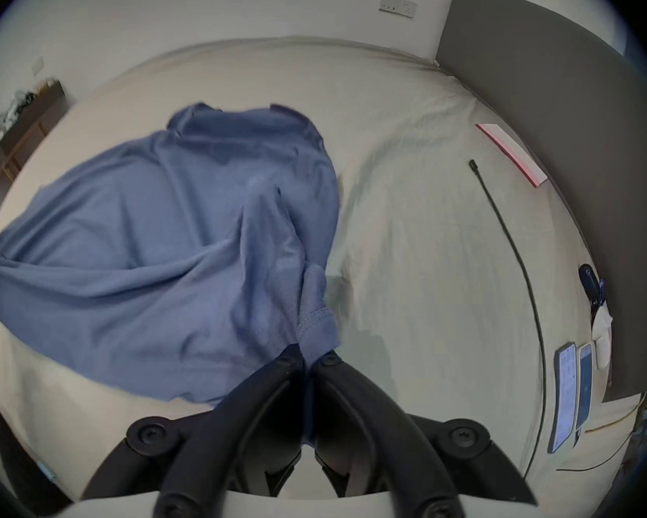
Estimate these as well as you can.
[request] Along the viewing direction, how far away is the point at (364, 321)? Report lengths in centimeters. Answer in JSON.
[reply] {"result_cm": 17.5}
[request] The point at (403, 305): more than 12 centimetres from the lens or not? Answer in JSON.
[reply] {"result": true}
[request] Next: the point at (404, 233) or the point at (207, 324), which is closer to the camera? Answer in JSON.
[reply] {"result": "point at (207, 324)"}
